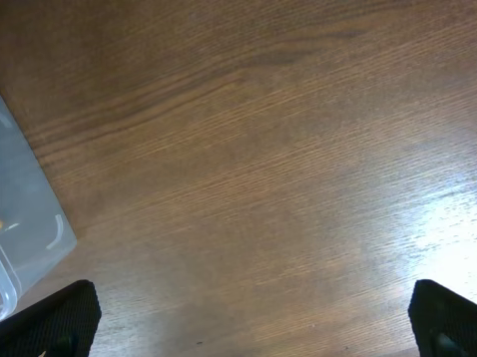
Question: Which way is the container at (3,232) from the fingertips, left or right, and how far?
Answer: Left by 18.1 centimetres

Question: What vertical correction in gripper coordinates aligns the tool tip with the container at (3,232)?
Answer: Down by 6.3 centimetres

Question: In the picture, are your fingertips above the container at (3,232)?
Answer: No

